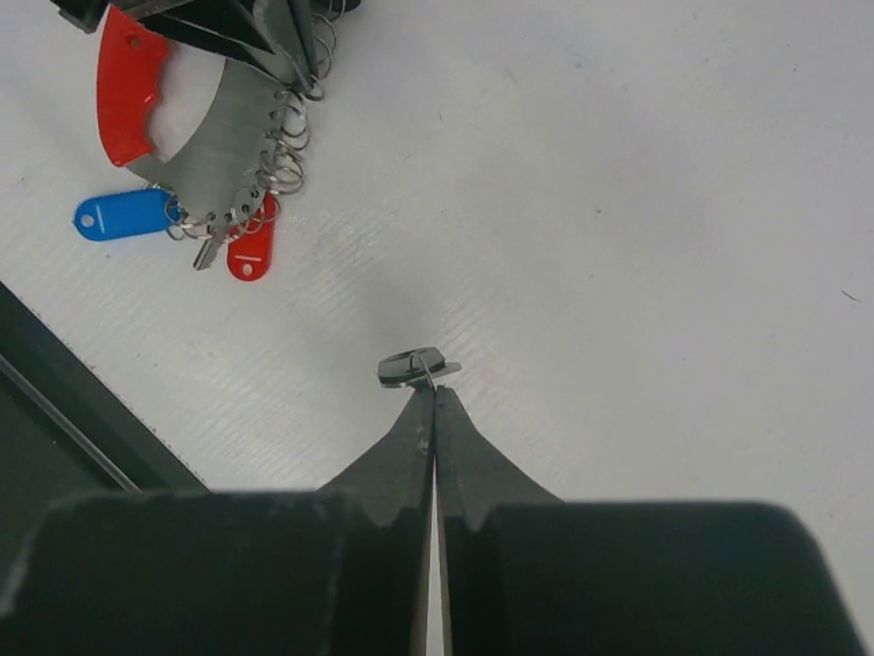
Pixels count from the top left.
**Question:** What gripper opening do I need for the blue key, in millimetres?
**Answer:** 21 mm

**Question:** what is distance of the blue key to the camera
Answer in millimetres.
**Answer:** 262 mm

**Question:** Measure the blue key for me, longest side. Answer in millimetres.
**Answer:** 50 mm

